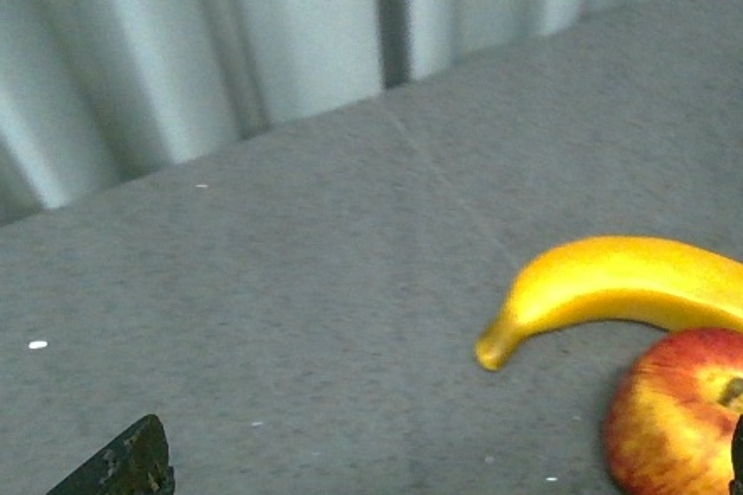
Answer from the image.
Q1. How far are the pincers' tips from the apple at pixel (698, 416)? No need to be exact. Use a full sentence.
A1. Right now, the apple at pixel (698, 416) is 17 centimetres from the gripper tips.

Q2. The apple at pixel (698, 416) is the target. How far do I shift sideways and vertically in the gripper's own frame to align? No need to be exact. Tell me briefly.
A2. Move 11 centimetres to the right and 9 centimetres down.

